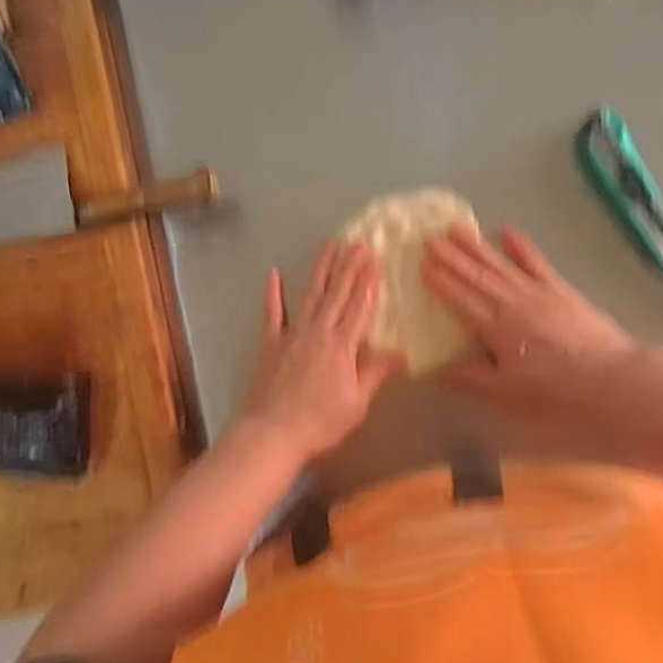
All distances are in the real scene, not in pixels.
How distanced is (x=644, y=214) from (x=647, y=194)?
0.016 m

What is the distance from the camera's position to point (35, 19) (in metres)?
0.529

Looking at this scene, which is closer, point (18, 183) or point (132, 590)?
point (132, 590)

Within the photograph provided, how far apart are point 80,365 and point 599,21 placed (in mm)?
522

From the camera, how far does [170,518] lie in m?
0.402

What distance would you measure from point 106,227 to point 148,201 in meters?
0.044

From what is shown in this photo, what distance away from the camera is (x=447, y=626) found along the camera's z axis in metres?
0.240

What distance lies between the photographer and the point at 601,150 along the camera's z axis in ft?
1.646

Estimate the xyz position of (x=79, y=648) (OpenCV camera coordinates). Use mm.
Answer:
(-127, 157, 334)

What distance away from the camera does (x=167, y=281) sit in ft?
1.818

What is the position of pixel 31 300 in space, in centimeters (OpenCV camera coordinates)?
(-25.0, -2.8, 52.6)

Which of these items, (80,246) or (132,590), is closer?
(132,590)

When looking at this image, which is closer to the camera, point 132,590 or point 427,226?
point 132,590

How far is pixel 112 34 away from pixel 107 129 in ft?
0.317

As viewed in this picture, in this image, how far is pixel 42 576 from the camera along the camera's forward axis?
534 mm

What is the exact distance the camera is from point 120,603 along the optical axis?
0.358 metres

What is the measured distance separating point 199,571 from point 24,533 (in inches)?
8.85

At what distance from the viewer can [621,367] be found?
45.5cm

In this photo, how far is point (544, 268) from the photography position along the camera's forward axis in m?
0.513

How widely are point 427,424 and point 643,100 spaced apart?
34.2 centimetres

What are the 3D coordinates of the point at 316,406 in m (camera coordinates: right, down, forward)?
(-0.012, 0.052, 0.474)
